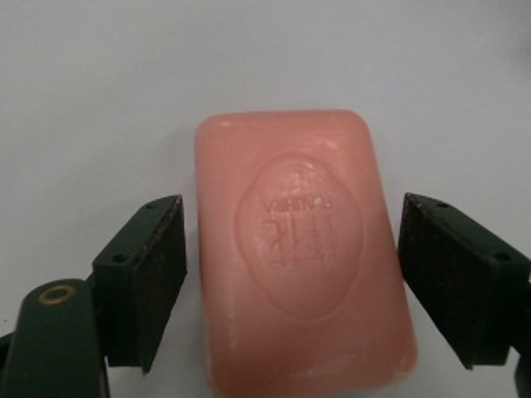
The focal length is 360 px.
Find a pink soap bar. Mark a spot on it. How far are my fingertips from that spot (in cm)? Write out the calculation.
Where the fingertips would meet: pixel (288, 219), depth ≈ 11.2 cm
Pink soap bar: pixel (311, 335), depth ≈ 8.6 cm
Forward = object depth − fingertip depth = 8.6 − 11.2 = -2.6 cm
Right of the fingertips ≈ 0.3 cm
Down from the fingertips ≈ 2.6 cm
Total distance = √(forward² + right² + down²) = √((-2.6)² + 0.3² + 2.6²) = 3.7 cm
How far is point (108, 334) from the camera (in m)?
0.07
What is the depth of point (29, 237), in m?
0.12
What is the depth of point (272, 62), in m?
0.14
